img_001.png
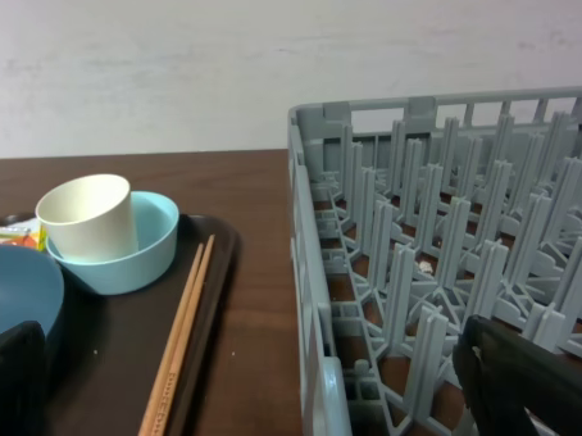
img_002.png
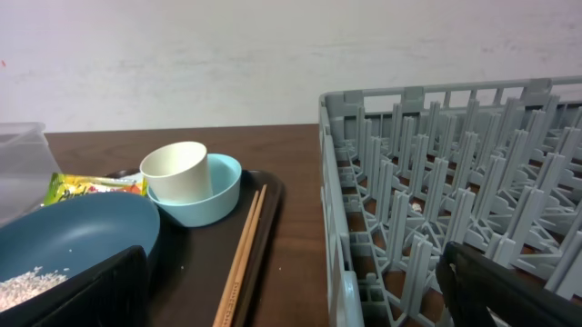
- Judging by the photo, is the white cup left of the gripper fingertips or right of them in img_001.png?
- left
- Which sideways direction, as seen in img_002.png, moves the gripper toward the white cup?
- left
